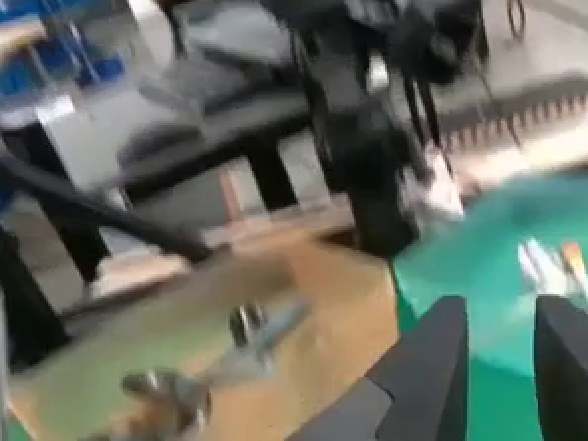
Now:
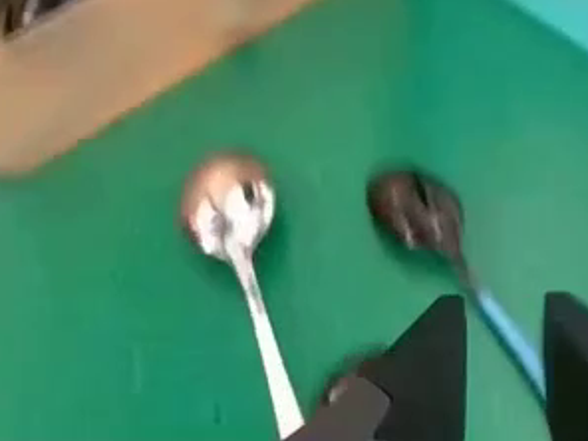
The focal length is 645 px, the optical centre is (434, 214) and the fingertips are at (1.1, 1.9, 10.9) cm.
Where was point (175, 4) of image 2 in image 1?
[261, 412]
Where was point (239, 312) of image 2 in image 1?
out of view
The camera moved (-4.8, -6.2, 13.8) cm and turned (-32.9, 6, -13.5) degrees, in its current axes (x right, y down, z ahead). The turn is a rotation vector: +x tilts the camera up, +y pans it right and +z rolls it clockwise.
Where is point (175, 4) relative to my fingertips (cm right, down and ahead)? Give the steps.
Match in image 1: (261, 412)
Lens distortion: small
With the camera's turn undone = (261, 412) rotated by (32.9, -6, 13.5) degrees = (184, -23)
Parallax in y = -23 - 4 = -27 px
Pixels from centre = -23 - 214 = -237 px
Depth = (focal length × move down - pixels from centre × move ahead) / parallax = (645 × (-6.2) - (-237) × 13.8) / (-27) = (-3999 - (-3270.6)) / (-27) = -728.4 / (-27) = 27.0 cm
Right of the camera = (x - centre x) × depth / focal length = (175 - 434) × 27.0 / 645 = -10.8 cm
Down from the camera = (y - centre y) × depth / focal length = (4 - 214) × 27.0 / 645 = -8.8 cm
Offset = (right, down, depth) - fingertips = (-10.8, -8.8, 27.0) - (1.1, 1.9, 10.9) = (-11.9, -10.7, 16.1) cm
Would closing now pinch that exact spot? no
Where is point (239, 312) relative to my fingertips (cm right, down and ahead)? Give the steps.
Match in image 1: out of view, so can't triangulate
Estimated depth ≈ 25.4 cm
Right of the camera = (x - centre x) × depth / focal length = (239 - 434) × 25.4 / 645 = -7.7 cm
Down from the camera = (y - centre y) × depth / focal length = (312 - 214) × 25.4 / 645 = 3.9 cm
Offset = (right, down, depth) - fingertips = (-7.7, 3.9, 25.4) - (1.1, 1.9, 10.9) = (-8.8, 2.0, 14.5) cm
Would closing now pinch that exact spot? no
